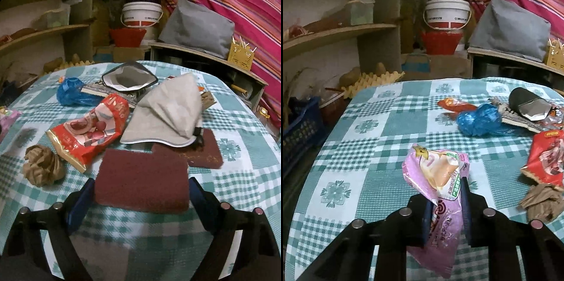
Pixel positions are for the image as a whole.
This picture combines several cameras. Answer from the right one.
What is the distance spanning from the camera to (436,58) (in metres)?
0.69

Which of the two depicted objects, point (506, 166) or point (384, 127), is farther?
point (384, 127)

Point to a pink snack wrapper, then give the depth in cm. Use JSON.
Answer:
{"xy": [437, 165], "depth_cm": 11.3}

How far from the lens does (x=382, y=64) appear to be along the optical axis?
0.70 metres

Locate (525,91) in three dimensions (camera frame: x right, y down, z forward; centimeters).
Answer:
(19.5, -9.8, 24.9)

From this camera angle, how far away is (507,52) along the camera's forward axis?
738mm

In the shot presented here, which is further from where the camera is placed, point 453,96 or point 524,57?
point 524,57

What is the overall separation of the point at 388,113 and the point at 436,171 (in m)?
0.24

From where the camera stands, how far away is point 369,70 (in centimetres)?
80.0

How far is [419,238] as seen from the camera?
0.06 meters

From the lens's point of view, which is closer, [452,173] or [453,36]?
[452,173]

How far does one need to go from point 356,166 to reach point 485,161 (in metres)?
0.19

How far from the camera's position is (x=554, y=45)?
552 millimetres

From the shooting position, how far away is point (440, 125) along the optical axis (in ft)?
0.91

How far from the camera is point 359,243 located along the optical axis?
0.05 metres

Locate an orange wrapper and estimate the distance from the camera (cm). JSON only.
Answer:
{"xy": [454, 105], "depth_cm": 25.6}

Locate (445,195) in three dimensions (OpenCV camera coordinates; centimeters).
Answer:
(1.4, 3.6, 9.8)

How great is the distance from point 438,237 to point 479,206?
0.04 metres

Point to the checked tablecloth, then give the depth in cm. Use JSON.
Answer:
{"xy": [386, 125], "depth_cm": 29.2}

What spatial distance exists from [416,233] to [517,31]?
39.59 inches
